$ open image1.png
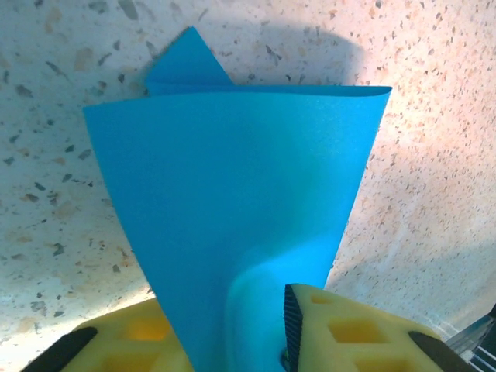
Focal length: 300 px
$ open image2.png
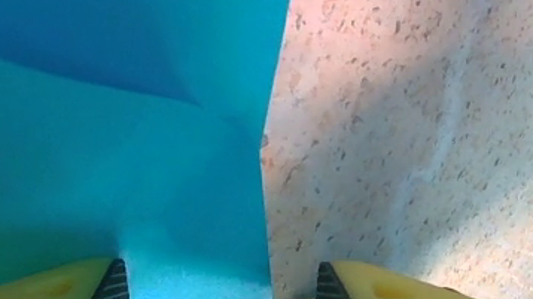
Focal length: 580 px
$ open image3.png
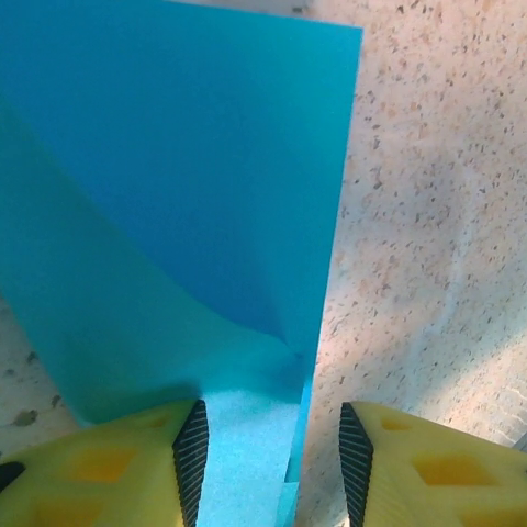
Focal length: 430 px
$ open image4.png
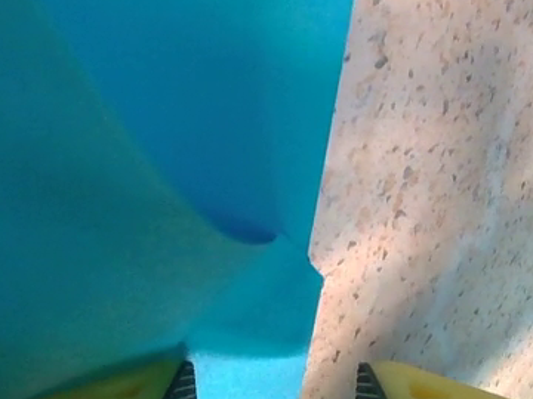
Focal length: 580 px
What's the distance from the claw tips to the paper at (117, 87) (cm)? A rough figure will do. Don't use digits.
five centimetres

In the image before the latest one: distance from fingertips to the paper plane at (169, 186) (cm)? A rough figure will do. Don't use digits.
five centimetres

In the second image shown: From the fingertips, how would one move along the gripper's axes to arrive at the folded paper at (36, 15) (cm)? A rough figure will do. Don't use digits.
three centimetres left, four centimetres up and zero centimetres forward

